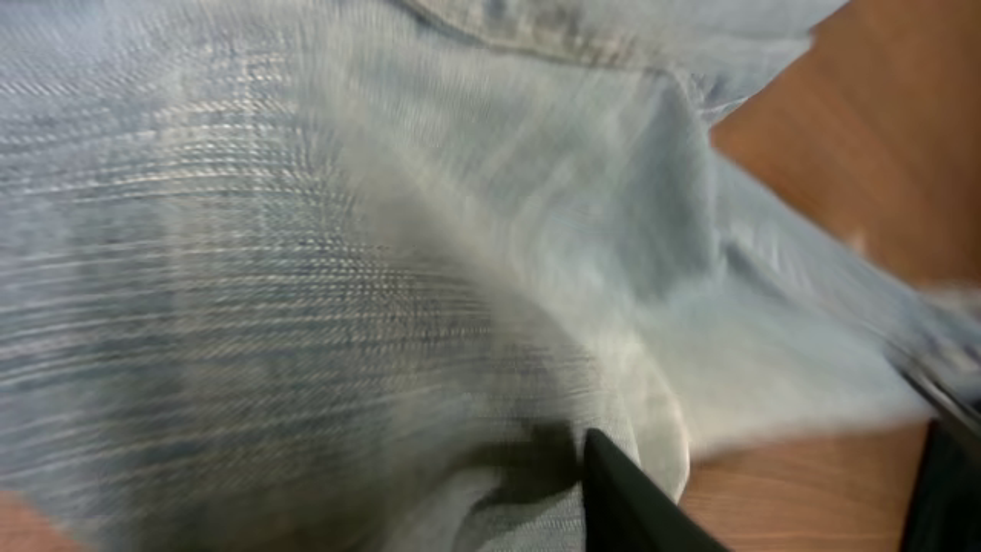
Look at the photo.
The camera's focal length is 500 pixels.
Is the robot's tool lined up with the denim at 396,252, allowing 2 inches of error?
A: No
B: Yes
B
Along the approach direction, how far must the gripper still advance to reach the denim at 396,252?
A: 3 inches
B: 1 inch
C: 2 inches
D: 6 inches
A
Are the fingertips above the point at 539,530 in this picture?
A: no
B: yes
B
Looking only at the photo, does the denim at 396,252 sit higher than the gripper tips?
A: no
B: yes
B
